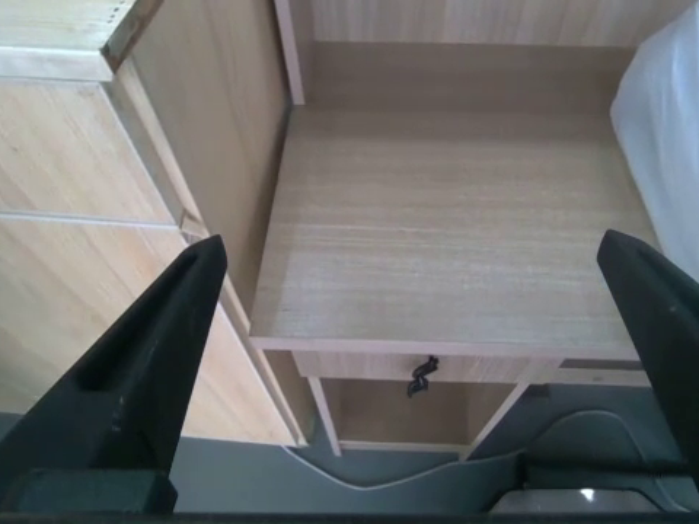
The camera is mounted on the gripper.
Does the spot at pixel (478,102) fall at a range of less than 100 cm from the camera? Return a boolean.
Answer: true
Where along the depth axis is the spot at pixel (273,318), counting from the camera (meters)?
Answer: 0.443 m
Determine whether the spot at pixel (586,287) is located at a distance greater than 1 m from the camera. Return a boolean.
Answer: false
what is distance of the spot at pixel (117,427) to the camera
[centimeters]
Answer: 7.6 cm
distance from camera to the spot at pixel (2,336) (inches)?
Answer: 24.7 in
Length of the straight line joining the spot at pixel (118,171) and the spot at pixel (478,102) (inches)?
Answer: 17.5 in
